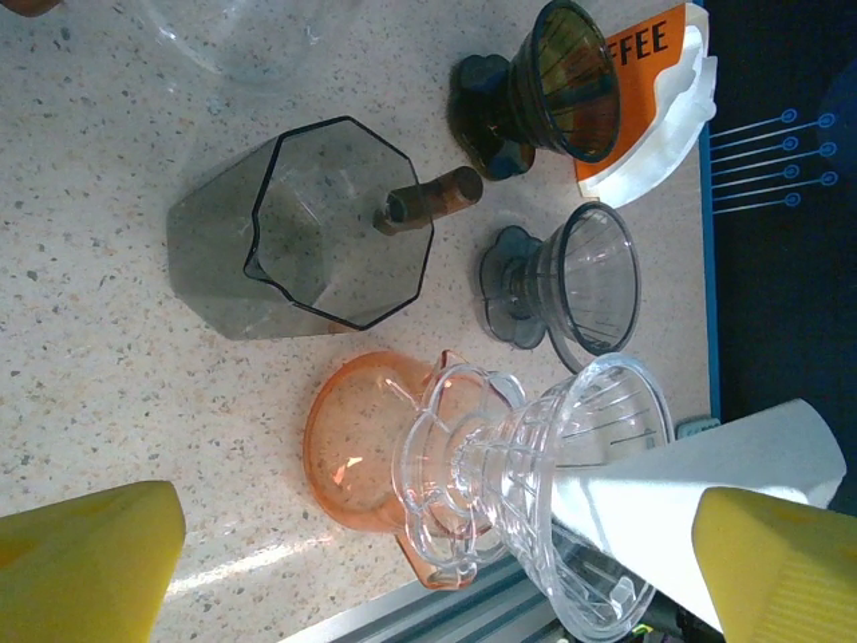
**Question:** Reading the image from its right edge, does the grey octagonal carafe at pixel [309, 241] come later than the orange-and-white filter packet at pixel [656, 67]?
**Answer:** yes

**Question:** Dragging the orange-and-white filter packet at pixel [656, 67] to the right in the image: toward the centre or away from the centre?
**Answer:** away from the centre

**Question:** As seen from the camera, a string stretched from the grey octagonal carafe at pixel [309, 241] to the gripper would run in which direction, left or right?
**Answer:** right

